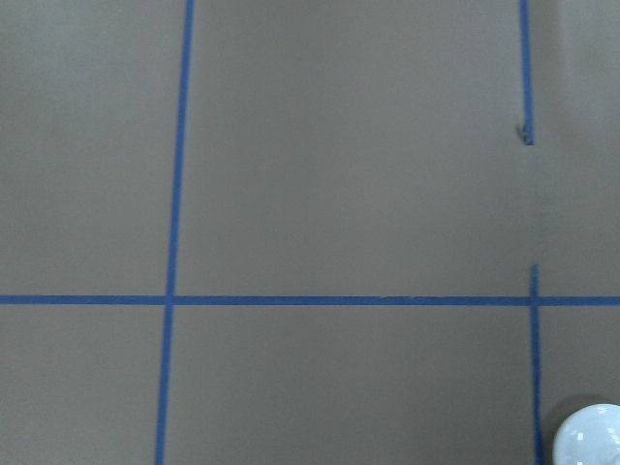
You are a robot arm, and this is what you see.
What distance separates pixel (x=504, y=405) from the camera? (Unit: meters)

Estimated at 0.478 meters.

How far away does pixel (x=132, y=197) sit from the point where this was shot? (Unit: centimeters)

Looks like 51.2 centimeters.

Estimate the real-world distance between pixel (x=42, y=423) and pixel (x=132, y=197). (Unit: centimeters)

Estimated: 26.5 centimeters.

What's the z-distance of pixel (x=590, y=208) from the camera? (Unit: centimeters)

I'd estimate 50.0 centimeters.

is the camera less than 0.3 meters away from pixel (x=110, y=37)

nope

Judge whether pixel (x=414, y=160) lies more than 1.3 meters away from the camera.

nope

